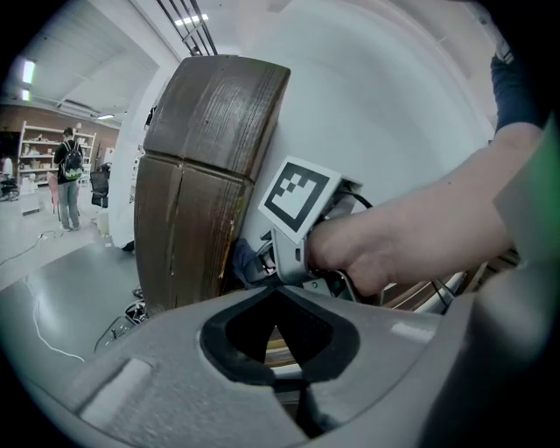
Which is more close to camera, the spot at pixel column 304, row 247 or the spot at pixel column 164, row 238?
A: the spot at pixel column 304, row 247
B: the spot at pixel column 164, row 238

A: the spot at pixel column 304, row 247

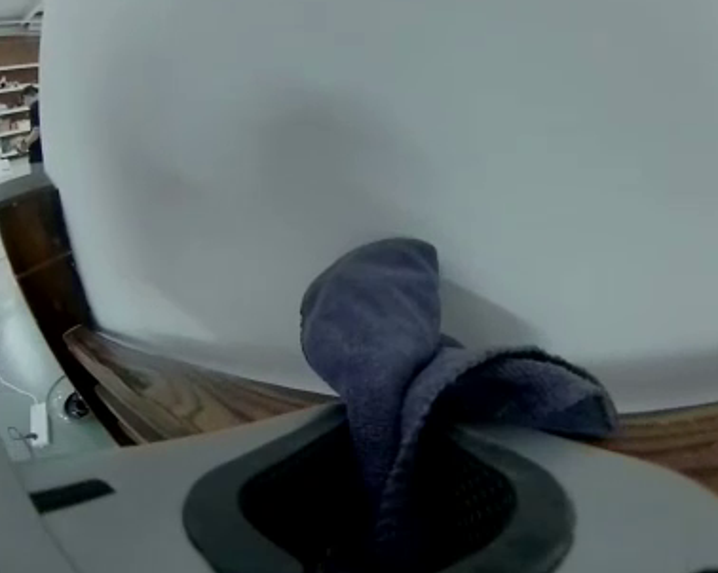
Which is more close to camera, the spot at pixel column 595, row 160 or the spot at pixel column 187, row 329?
A: the spot at pixel column 595, row 160
B: the spot at pixel column 187, row 329

A: the spot at pixel column 595, row 160

